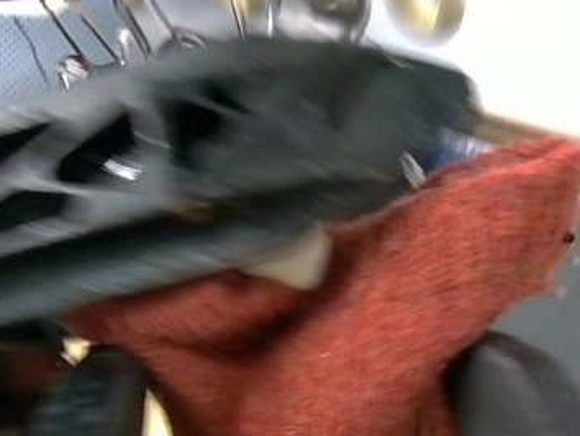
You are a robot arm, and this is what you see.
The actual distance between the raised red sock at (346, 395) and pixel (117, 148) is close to 4.3 cm.
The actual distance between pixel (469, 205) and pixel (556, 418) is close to 2.7 cm.
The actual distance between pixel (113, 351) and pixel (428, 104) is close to 5.3 cm.
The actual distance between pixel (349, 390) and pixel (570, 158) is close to 4.2 cm.
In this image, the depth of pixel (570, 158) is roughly 8.8 cm.
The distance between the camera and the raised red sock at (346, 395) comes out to 8.4 cm.
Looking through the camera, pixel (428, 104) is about 7.9 cm away.
